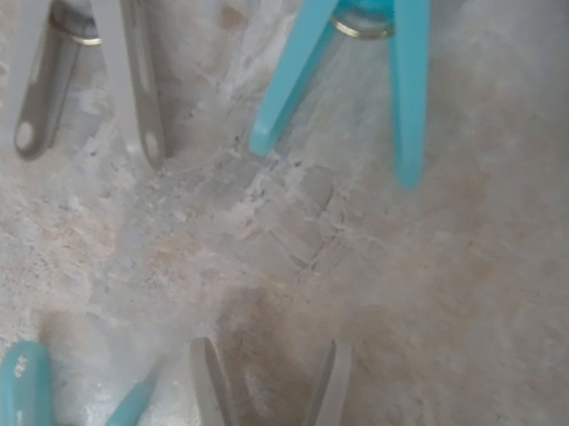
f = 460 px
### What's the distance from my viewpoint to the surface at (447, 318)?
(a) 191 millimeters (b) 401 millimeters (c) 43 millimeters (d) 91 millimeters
(d)

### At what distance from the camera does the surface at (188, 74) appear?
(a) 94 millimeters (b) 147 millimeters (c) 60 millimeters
(a)

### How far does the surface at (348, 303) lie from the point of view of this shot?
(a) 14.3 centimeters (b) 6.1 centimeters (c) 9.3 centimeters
(c)

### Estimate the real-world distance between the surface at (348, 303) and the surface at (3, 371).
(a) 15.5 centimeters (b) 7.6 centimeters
(b)

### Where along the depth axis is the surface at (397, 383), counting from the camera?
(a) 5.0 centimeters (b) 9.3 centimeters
(b)

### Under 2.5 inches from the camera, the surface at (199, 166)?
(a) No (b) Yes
(a)

